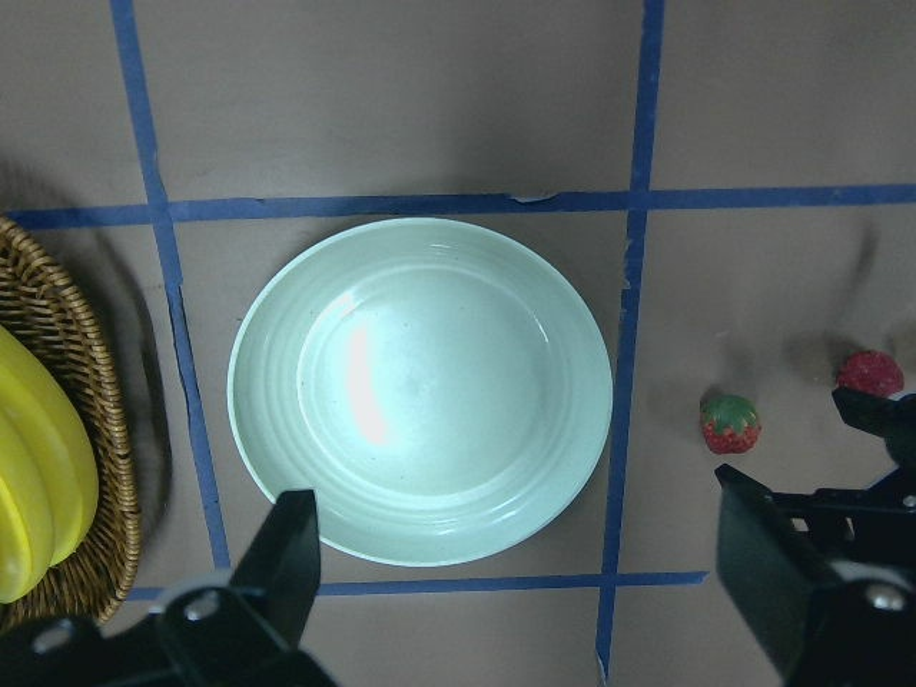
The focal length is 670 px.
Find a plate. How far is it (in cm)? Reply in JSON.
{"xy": [421, 368], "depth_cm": 35.7}
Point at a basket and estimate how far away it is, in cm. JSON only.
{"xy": [46, 311], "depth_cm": 33.5}
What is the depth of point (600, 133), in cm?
32.1
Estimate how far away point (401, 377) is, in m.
0.358
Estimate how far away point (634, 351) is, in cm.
36.3
